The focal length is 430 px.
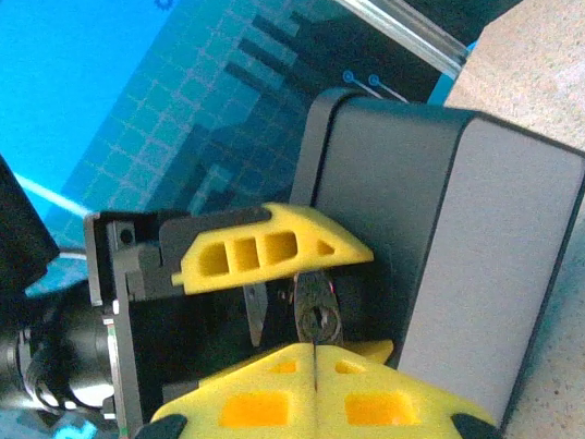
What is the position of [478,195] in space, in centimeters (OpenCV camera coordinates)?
(6.4, -0.8, 14.3)

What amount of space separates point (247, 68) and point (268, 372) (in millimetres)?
636

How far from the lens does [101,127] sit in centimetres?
62.4

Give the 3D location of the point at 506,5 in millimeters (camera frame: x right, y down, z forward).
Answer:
(289, -289, 554)

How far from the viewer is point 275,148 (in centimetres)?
66.3

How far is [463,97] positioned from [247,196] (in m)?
0.34

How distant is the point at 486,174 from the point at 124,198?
0.58 meters

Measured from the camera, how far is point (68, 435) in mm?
618

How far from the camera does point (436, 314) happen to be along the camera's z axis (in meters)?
0.15

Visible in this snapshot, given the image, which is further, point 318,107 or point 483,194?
point 318,107

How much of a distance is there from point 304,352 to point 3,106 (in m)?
0.68

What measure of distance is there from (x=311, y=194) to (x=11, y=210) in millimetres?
135

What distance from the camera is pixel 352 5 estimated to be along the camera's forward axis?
66.5cm

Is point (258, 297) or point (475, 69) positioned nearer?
point (258, 297)

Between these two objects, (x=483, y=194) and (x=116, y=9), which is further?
(x=116, y=9)

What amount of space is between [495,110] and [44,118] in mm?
593

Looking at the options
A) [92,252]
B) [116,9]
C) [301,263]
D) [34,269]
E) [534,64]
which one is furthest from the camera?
[116,9]

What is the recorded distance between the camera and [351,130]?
0.17 m

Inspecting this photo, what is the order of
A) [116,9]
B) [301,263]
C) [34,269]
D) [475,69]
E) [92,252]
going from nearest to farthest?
1. [301,263]
2. [92,252]
3. [34,269]
4. [475,69]
5. [116,9]

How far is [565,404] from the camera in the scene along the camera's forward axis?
0.21 m

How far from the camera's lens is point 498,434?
5.8 centimetres

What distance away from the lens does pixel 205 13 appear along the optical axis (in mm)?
644

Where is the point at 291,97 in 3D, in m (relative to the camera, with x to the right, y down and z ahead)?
(-0.001, -0.192, 0.666)
